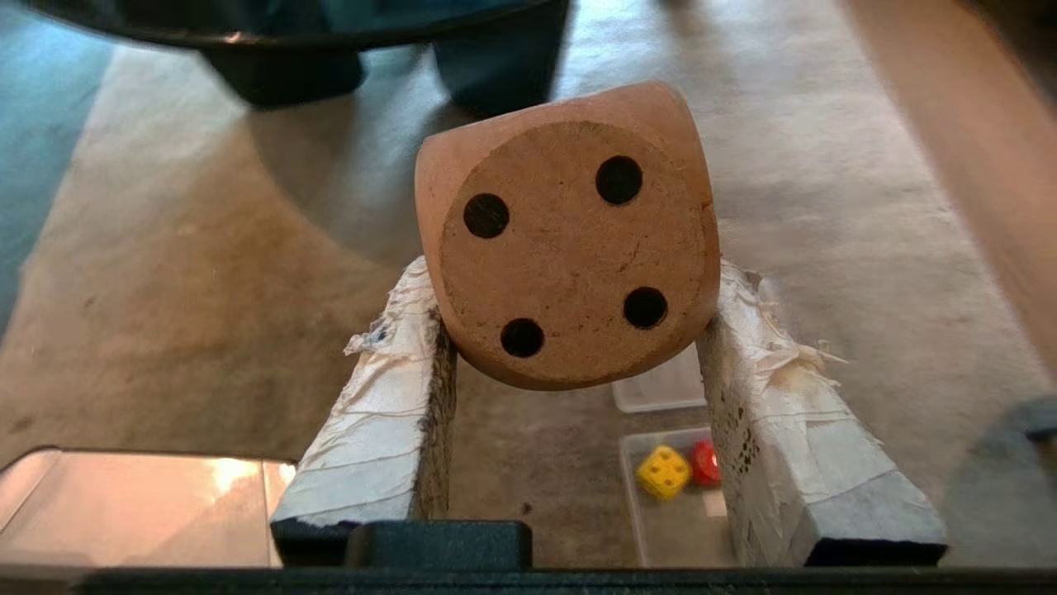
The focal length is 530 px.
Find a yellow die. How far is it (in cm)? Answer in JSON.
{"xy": [662, 473], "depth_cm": 67.9}
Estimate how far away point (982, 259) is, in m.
0.871
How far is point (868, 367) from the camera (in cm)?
78.3
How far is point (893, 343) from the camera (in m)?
0.801
